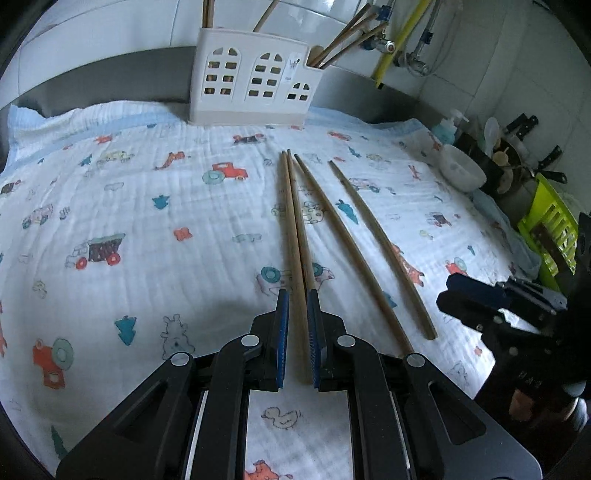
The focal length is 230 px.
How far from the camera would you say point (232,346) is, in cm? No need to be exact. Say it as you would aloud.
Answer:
Seven centimetres
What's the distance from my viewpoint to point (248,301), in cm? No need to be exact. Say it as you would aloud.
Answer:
Fourteen centimetres
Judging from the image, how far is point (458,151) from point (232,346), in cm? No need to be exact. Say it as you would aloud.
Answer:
Fifty-eight centimetres
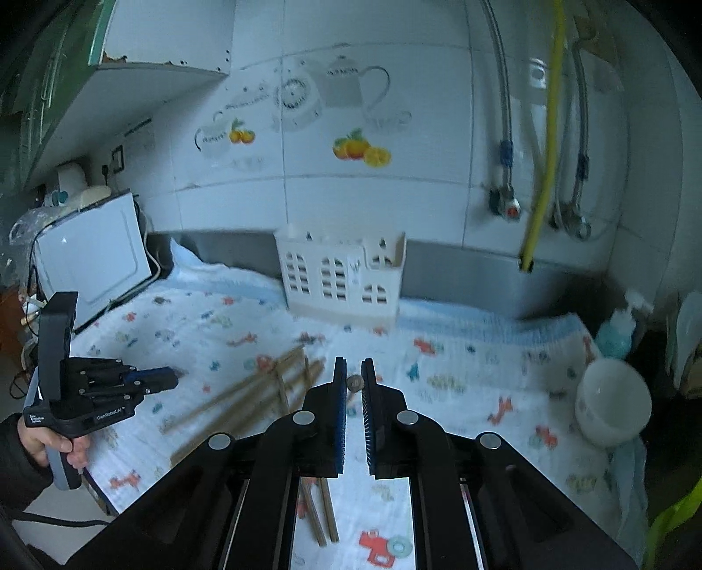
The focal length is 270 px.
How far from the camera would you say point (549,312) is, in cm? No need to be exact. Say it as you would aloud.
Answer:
Forty-one centimetres
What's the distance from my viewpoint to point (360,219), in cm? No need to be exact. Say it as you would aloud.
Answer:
Forty-seven centimetres
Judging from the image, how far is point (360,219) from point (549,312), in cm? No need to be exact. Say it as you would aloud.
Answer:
Forty centimetres
